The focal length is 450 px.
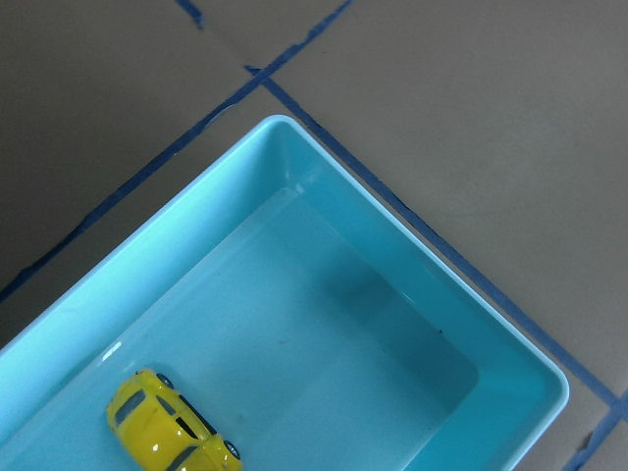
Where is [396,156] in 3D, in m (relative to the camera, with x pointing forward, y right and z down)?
(0.394, 0.071, -0.067)

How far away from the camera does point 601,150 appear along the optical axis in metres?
0.40

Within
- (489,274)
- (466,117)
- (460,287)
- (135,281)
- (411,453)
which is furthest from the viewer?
(466,117)

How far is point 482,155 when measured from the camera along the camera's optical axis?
15.57 inches

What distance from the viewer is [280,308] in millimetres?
358

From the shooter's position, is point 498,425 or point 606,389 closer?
point 498,425

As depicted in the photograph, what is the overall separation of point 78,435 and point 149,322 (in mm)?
94

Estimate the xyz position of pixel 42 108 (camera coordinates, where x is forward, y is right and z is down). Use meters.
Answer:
(0.401, -0.242, -0.111)

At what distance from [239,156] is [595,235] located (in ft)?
0.99

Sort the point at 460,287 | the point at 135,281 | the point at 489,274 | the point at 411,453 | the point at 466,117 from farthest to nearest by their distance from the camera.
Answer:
the point at 466,117 > the point at 489,274 > the point at 411,453 > the point at 135,281 > the point at 460,287

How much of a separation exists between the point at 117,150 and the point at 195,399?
219 millimetres

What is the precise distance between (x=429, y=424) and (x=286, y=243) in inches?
6.95

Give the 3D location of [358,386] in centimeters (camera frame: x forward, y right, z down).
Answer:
(34.5, 3.3, 11.6)

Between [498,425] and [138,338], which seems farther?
[138,338]

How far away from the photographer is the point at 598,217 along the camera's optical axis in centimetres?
38.3

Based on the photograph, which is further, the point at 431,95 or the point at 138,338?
the point at 431,95

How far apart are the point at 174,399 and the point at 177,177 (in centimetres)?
18.0

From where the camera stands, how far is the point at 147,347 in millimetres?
350

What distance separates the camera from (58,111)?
15.79 inches

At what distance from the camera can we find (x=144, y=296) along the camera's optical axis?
1.095ft

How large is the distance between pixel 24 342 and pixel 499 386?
0.989 ft

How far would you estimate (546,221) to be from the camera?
38.2 centimetres

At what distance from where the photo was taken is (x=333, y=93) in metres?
0.41
